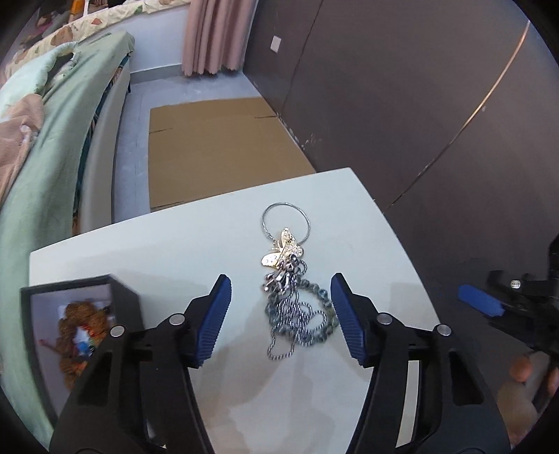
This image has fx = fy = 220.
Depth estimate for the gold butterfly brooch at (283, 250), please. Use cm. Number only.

20.2

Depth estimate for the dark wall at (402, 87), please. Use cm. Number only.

45.8

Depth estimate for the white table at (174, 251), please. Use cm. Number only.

17.9

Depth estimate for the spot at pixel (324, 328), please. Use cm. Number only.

17.8

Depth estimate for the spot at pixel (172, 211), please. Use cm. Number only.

19.7

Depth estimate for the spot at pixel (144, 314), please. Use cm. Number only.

14.4

